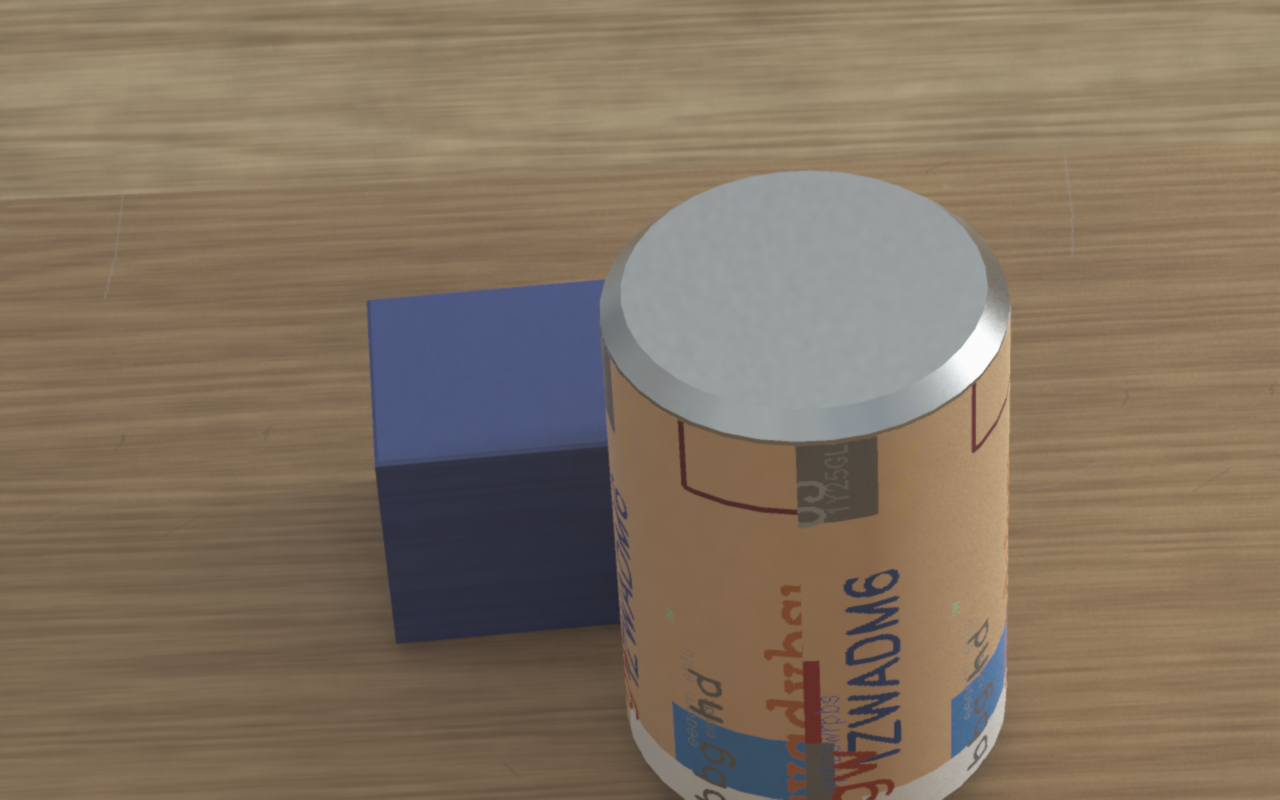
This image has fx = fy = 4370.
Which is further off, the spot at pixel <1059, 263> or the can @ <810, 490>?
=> It would be the spot at pixel <1059, 263>.
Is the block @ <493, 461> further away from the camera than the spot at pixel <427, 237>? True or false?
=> false
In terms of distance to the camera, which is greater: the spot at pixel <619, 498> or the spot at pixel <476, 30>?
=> I think the spot at pixel <476, 30>.
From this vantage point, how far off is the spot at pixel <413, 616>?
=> It's 87.2 cm away.
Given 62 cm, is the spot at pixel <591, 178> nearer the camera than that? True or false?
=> false
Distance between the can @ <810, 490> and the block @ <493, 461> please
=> roughly 9.8 cm
